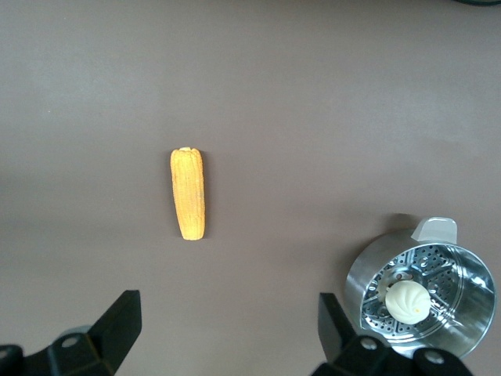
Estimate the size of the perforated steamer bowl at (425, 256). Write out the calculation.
Real span ~ 25.6 cm
Edges: (379, 238), (463, 356)
Span in the image = sqrt((463 - 379)**2 + (356 - 238)**2) = 145 px
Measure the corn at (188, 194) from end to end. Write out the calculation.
Real span ~ 15.6 cm
Edges: (185, 147), (191, 239)
Span in the image = sqrt((191 - 185)**2 + (239 - 147)**2) = 92 px
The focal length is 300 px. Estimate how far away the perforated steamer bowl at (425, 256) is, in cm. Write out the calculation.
Distance from the camera = focal length * real span / span in the image = 300 * 25.6 / 145 = 53.0 cm
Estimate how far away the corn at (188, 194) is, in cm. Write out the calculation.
Distance from the camera = focal length * real span / span in the image = 300 * 15.6 / 92 = 50.9 cm
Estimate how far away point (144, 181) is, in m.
0.522
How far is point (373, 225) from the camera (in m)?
0.557
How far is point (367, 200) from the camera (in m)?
0.547
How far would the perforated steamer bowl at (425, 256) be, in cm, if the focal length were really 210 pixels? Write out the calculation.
Distance from the camera = focal length * real span / span in the image = 210 * 25.6 / 145 = 37.1 cm
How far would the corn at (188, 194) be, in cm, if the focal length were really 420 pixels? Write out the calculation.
Distance from the camera = focal length * real span / span in the image = 420 * 15.6 / 92 = 71.2 cm
